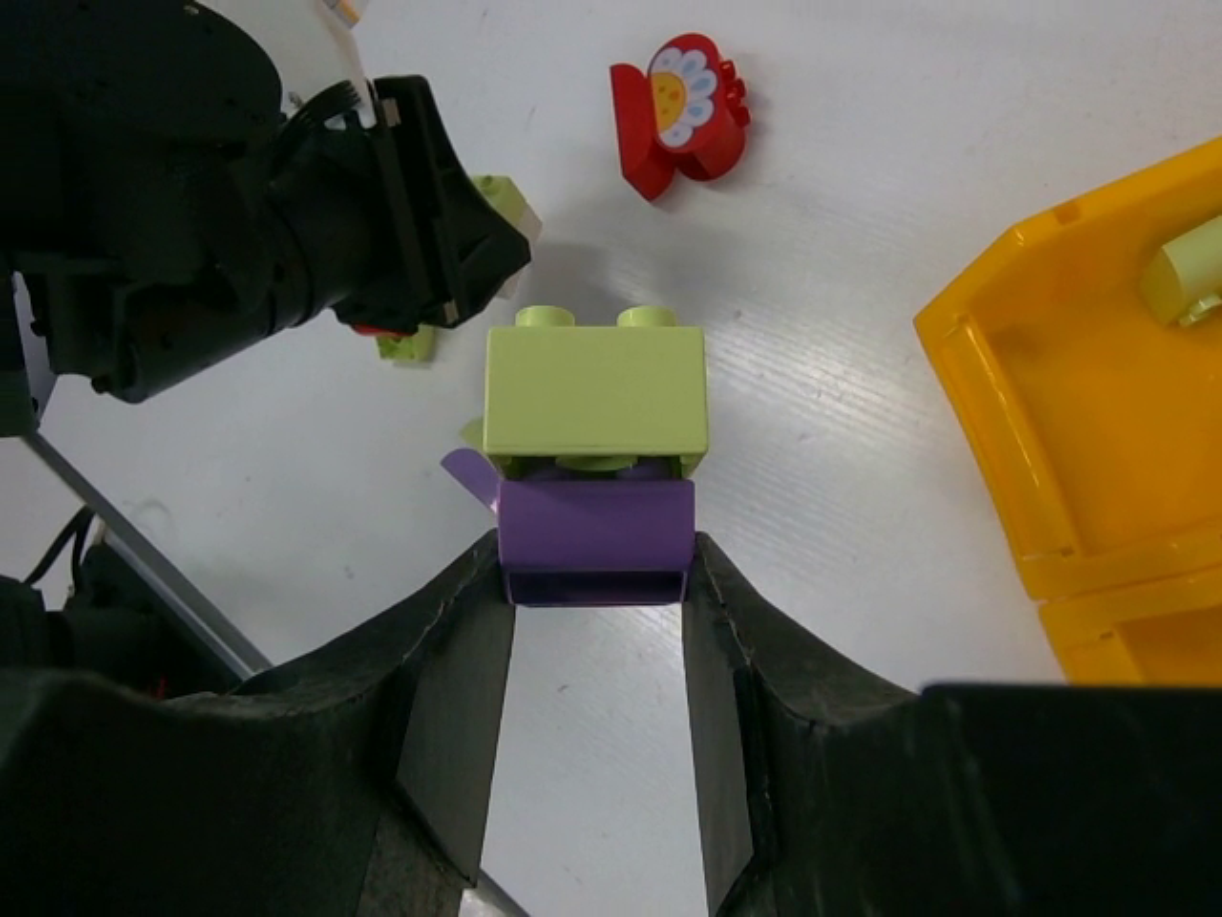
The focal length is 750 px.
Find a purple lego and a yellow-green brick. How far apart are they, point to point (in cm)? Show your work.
Purple lego: pixel (583, 543), depth ≈ 12.2 cm
Yellow-green brick: pixel (575, 392), depth ≈ 10.7 cm
Gap in the image plane ≈ 2.3 cm
Depth gap = 12.2 - 10.7 = 1.5 cm
Straight-line distance = sqrt(gap in the image plane^2 + depth gap^2) = sqrt(2.3^2 + 1.5^2) = 2.7 cm
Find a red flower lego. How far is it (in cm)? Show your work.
Pixel: (680, 115)
Edge pixels: (657, 52), (701, 180)
Apparent size = sqrt((701 - 657)^2 + (180 - 52)^2) = 135 px
True size ≈ 6.5 cm
Distance = focal length * true size / apparent size = 750 * 6.5 / 135 = 36.1 cm
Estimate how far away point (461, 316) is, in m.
0.326
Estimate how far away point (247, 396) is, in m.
0.526
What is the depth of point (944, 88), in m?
0.335
